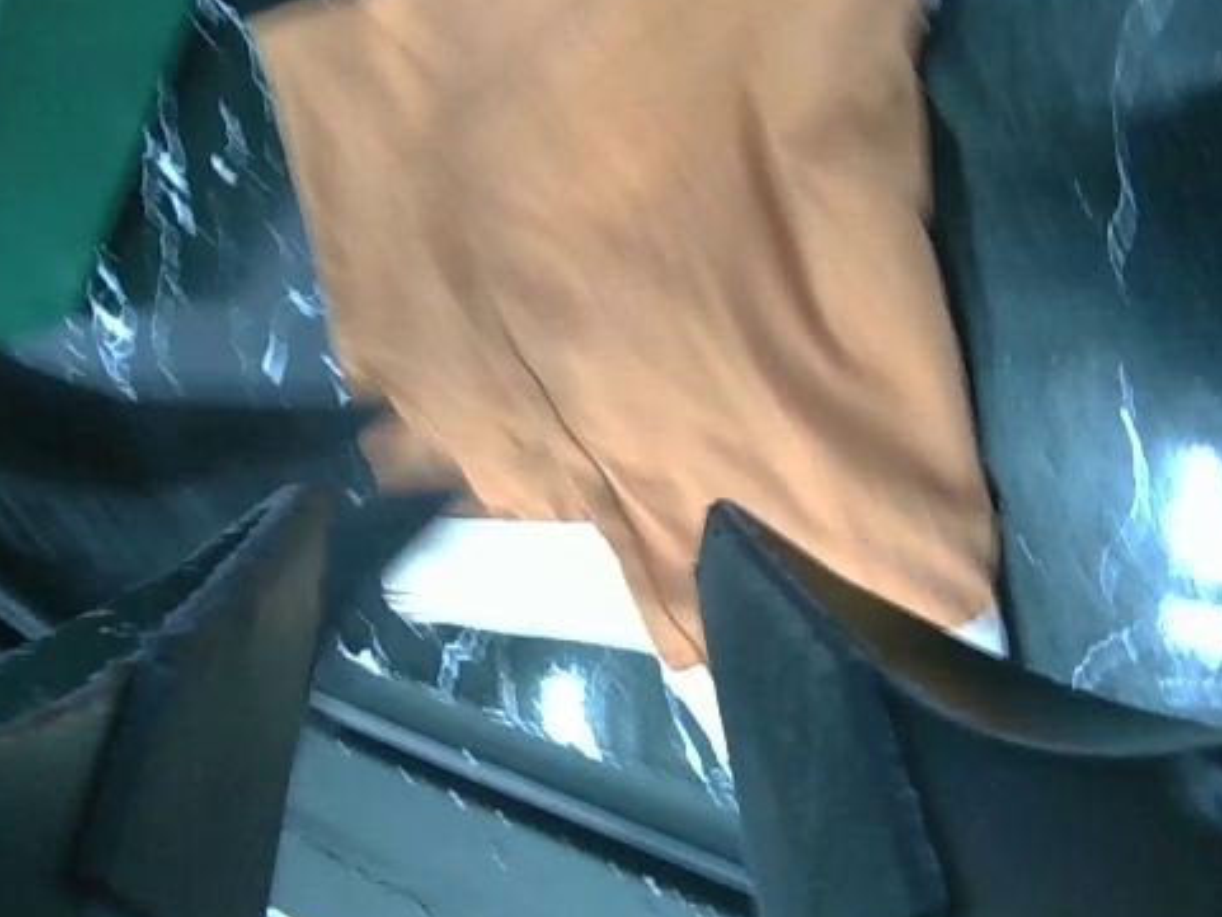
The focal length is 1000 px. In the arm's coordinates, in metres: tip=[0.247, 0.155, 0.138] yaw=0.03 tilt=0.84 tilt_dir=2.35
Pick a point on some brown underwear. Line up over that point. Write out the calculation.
Brown underwear: at (608, 153)
Where the gripper would land: (815, 342)
Error right in the image ≈ -0.057 m
Error up in the image ≈ 0.044 m
Image right, in the arm's axes = (cos(yaw), sin(yaw)) = (cos(0.03), sin(0.03)) = (1.000, 0.030)
Image up, in the arm's axes = (-sin(yaw), cos(yaw)) = (-0.030, 1.000)
Move = error right × image right + error up × image up = -0.057 × (1.000, 0.030) + 0.044 × (-0.030, 1.000) = (-0.058, 0.042) m
New position = tip + move = (0.247, 0.155) + (-0.058, 0.042) = (0.189, 0.197) m
Length of the move = √((-0.058)² + 0.042²) = 0.072 m
Lined up already (within 0.02 m)? 0.072 ≥ 0.02, so no
